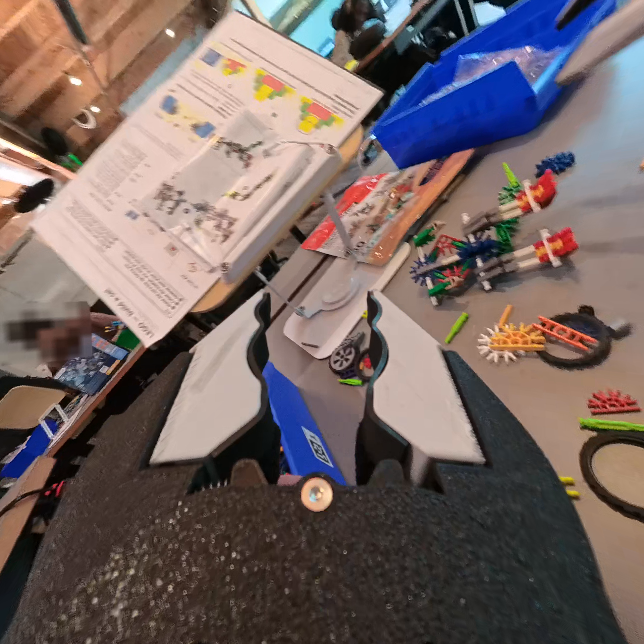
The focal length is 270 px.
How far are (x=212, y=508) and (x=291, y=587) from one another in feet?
0.061

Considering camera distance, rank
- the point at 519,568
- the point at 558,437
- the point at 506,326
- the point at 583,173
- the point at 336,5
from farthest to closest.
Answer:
the point at 336,5
the point at 583,173
the point at 506,326
the point at 558,437
the point at 519,568

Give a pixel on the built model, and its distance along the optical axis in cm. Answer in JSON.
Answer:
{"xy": [488, 244], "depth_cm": 27.2}

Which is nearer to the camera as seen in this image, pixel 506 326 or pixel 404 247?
pixel 506 326

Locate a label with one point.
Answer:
[320,450]

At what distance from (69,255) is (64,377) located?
1.720 metres

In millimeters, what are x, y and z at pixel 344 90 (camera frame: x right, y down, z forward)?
(30, -306, 357)

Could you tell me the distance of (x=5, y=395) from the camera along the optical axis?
1.456 meters

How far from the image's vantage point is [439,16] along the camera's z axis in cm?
236.5

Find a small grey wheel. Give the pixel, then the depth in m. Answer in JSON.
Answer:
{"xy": [343, 357], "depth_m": 0.355}

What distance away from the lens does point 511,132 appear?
1.325ft

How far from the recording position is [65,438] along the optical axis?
1.534 metres

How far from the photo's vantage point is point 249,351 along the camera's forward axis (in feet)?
0.303

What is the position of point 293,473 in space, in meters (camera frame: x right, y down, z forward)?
(-0.020, 0.103, 0.184)

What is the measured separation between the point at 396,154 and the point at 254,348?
0.627 m

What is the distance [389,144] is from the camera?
0.557 metres

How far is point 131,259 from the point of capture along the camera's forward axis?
348 mm

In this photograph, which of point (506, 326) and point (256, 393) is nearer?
point (256, 393)

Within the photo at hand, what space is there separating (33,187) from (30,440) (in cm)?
220.1

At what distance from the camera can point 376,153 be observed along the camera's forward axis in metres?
2.734
